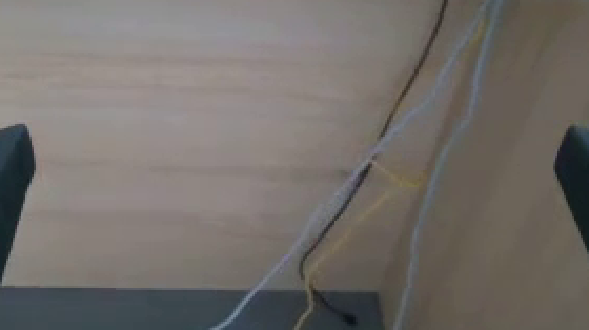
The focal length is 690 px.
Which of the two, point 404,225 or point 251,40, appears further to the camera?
point 404,225

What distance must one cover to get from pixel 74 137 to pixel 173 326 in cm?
40.3

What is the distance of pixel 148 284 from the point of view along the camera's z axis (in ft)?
4.14

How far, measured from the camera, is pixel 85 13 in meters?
0.86

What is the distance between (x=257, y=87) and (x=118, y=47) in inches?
7.55

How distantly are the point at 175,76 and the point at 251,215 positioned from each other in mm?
302

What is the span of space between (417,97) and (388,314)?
1.446 ft

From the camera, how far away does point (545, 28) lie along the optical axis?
0.77 m

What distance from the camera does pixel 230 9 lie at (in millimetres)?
877

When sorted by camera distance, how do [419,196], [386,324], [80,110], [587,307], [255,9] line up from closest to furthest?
[587,307] < [255,9] < [80,110] < [419,196] < [386,324]

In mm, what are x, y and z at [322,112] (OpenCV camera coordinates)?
(40, -73, 1007)

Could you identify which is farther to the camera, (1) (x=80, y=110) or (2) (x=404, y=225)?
(2) (x=404, y=225)

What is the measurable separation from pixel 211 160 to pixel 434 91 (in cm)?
33.5

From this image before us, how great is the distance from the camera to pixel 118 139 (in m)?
1.01

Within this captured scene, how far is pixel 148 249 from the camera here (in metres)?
1.19

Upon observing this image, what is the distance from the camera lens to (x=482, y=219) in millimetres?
900

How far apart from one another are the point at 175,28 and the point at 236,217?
374 mm

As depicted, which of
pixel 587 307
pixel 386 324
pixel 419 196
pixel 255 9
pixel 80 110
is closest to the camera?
pixel 587 307

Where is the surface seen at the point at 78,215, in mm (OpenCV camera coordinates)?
(-345, 82, 1122)

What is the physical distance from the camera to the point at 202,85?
956 mm

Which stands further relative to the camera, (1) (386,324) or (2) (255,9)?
(1) (386,324)

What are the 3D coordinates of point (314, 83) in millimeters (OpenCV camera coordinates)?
(27, -110, 968)

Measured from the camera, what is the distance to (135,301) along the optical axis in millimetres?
1248
